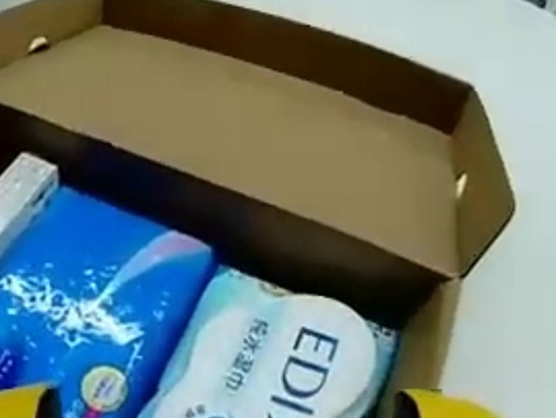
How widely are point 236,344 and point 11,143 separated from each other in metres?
0.179

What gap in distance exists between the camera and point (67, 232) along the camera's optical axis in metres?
0.200

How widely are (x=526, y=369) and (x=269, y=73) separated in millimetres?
274

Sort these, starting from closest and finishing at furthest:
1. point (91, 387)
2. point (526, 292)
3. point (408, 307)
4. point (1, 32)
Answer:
point (91, 387), point (408, 307), point (1, 32), point (526, 292)

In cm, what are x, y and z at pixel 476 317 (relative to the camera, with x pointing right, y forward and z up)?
(13.7, 26.7, -7.3)

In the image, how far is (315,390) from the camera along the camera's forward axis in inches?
6.43

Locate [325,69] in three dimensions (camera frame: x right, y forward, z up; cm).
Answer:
(3.6, 29.8, 9.8)

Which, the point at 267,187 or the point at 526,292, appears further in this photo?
the point at 526,292

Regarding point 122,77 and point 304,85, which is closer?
point 122,77

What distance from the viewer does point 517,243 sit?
0.312 m

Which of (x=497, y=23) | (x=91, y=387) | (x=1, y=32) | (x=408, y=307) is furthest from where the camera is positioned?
(x=497, y=23)

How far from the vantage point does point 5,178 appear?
0.206 m

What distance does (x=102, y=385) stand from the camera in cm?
15.6

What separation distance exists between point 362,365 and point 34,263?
6.24 inches

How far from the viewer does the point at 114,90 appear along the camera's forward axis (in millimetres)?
238

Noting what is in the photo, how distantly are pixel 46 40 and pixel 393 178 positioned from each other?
0.855 ft

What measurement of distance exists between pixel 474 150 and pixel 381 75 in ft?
0.302

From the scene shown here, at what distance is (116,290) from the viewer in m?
0.183

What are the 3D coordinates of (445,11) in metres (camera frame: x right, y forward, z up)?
(0.262, 0.573, 0.289)

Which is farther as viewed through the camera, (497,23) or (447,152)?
(497,23)

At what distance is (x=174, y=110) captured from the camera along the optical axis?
230 mm

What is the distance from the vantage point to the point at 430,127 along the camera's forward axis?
0.292 meters

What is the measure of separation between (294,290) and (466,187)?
106 mm
